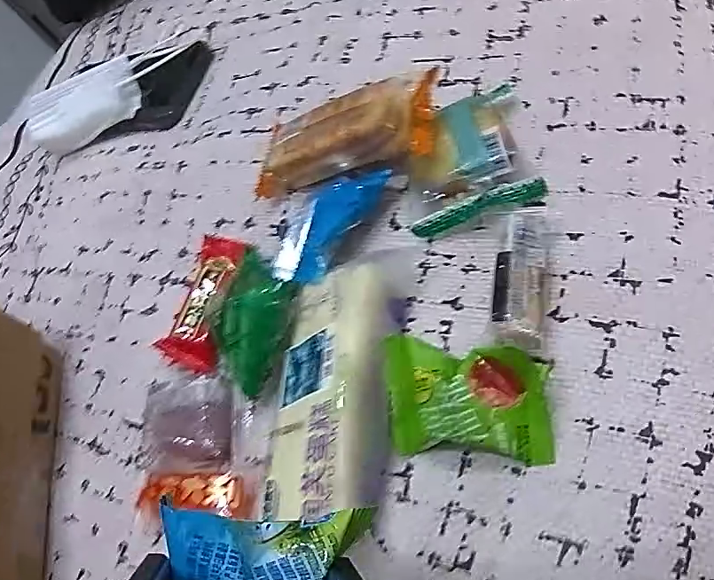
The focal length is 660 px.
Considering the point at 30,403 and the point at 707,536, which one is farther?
the point at 30,403

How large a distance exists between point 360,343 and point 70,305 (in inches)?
8.47

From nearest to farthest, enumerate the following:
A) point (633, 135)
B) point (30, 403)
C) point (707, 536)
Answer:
point (707, 536)
point (633, 135)
point (30, 403)

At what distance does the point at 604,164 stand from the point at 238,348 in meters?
0.176

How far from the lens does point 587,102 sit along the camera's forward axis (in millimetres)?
291

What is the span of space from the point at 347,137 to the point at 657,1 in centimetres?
18.8

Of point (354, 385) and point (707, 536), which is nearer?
point (707, 536)

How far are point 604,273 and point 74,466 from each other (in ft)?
0.893

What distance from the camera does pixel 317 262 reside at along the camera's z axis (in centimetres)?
28.3

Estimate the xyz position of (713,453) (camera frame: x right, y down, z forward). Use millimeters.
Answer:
(123, 48, 196)

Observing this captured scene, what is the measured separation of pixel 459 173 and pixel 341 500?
14.3cm

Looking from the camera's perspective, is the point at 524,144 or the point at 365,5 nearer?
the point at 524,144

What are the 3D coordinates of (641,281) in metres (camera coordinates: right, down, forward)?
(0.108, -0.007, 0.235)

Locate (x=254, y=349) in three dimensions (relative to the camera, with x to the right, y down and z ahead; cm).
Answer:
(-4.2, 2.4, 27.0)

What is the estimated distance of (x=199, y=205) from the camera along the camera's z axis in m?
0.371

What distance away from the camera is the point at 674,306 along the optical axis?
0.739 ft

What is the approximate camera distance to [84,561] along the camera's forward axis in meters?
0.280

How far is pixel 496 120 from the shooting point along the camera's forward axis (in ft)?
0.922

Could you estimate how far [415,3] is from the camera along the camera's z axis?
1.240 feet

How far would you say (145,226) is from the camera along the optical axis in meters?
0.382

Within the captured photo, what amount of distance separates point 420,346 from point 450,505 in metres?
0.057

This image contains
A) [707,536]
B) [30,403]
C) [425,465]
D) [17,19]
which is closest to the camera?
[707,536]

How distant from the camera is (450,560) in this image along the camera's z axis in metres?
0.212
